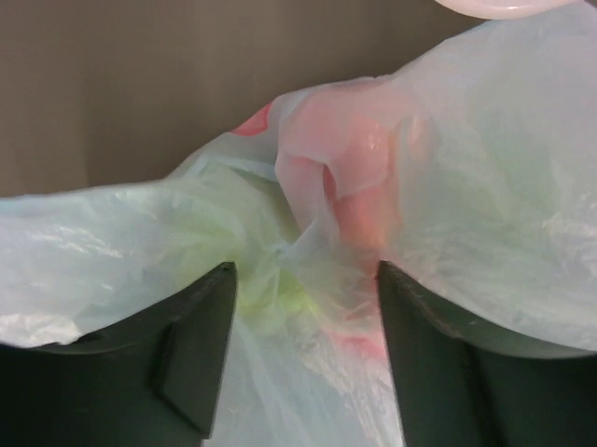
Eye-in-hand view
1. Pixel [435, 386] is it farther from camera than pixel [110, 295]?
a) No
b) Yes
a
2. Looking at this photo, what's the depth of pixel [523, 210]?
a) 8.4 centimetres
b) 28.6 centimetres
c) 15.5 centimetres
c
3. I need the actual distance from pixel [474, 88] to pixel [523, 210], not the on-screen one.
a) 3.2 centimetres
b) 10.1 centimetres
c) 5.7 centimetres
c
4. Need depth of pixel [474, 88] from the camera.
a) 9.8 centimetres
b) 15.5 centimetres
b
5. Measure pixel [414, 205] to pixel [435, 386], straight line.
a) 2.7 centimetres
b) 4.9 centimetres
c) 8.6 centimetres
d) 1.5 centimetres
c
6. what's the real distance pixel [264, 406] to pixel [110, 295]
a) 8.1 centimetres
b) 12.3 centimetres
a
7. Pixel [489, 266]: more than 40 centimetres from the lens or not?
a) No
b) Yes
a
